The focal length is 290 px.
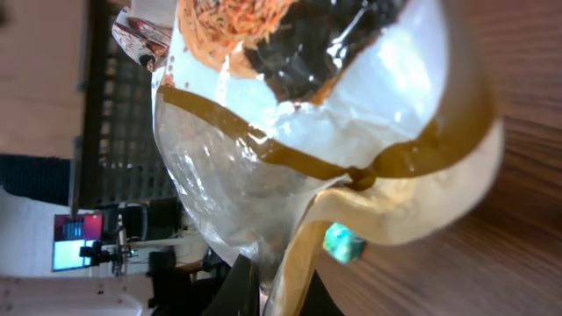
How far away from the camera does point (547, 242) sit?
0.172m

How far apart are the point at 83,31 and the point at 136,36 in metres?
0.450

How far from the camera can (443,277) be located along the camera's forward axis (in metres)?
0.221

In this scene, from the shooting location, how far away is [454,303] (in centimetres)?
21.3

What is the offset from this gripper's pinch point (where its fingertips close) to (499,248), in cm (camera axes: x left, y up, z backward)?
(-15.1, -2.8, -9.8)

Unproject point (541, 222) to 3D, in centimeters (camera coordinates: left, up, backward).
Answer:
(-16.3, -4.1, -17.5)

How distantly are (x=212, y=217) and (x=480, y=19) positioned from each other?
0.247 m

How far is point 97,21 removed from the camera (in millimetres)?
468

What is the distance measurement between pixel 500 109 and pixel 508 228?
82mm

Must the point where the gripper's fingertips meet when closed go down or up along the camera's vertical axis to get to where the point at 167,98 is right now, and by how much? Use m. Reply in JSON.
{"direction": "up", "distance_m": 0.055}

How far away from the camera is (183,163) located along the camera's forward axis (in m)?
0.085

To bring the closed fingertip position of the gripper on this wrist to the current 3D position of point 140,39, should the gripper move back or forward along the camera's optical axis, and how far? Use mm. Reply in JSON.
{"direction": "forward", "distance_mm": 30}

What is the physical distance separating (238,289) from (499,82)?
0.228 meters

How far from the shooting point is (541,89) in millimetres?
180

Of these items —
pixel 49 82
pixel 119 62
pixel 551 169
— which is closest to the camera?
pixel 551 169

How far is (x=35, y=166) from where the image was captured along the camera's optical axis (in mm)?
1665

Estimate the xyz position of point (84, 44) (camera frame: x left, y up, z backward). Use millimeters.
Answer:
(320, 186, -466)

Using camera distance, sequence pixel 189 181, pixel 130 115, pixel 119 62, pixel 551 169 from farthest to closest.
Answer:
pixel 130 115
pixel 119 62
pixel 551 169
pixel 189 181

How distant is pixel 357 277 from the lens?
0.292 meters

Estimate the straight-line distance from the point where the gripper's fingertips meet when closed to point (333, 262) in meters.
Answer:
0.252

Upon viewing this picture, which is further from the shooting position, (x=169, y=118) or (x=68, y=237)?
(x=68, y=237)

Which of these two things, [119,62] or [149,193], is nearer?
[119,62]

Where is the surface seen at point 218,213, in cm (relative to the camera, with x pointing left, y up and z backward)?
(1.6, -1.5, -7.5)

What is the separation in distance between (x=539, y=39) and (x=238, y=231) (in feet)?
0.755

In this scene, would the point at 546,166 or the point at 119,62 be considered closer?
the point at 546,166

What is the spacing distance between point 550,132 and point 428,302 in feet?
0.495

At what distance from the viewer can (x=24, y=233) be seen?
2.322 meters
